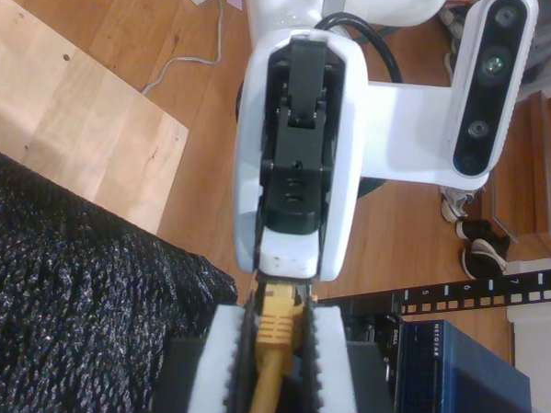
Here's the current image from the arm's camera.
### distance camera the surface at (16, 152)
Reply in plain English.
That's 0.57 m.

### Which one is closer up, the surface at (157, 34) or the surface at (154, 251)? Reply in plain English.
Pretty sure it's the surface at (154, 251).

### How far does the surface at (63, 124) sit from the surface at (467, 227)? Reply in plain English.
I'd say 2.63 m.

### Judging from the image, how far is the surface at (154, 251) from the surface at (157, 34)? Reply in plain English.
I'd say 1.32 m.

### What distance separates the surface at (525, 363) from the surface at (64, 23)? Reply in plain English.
Roughly 2.42 m.

